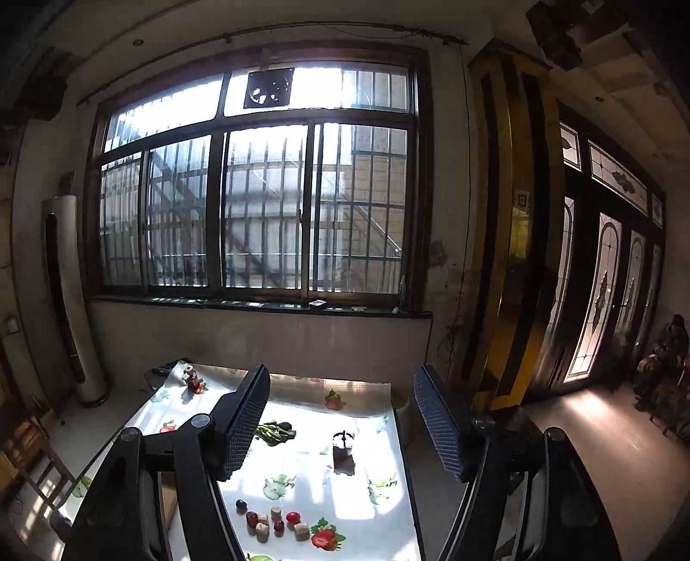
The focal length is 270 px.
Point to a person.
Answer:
[668,345]

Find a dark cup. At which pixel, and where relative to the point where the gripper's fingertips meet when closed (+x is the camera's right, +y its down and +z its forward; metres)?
[342,449], offset (0.004, 0.368, 0.499)

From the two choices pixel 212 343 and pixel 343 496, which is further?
pixel 212 343

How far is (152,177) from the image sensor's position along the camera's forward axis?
1406mm

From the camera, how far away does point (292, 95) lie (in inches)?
50.67

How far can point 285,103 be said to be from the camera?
128.4 cm

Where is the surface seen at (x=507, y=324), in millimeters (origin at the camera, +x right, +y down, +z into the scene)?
(875, 139, 1188)

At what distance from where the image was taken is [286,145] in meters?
1.398

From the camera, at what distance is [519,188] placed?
0.990m

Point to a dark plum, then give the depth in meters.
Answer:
(241,504), 0.445 meters

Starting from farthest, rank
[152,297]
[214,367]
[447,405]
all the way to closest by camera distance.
[152,297], [214,367], [447,405]

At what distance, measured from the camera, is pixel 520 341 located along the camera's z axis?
1.212 metres

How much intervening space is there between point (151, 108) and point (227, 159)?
962 mm

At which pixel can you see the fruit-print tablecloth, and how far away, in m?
[345,492], 0.528 m

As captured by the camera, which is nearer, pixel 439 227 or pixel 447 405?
pixel 447 405

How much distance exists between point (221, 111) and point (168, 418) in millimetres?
1739

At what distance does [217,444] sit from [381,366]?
162.1cm

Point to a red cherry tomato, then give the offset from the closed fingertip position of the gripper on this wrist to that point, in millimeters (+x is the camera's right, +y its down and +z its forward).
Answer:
(293, 517), offset (-106, 446, 300)

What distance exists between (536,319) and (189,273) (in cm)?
219.0

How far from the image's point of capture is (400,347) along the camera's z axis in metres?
1.582

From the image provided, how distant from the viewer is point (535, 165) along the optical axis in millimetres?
931

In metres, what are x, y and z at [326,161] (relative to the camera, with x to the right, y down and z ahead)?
(-0.084, -0.811, 1.423)

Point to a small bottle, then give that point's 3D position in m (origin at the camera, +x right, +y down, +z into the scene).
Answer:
(192, 380), at (-0.563, 0.311, 0.857)
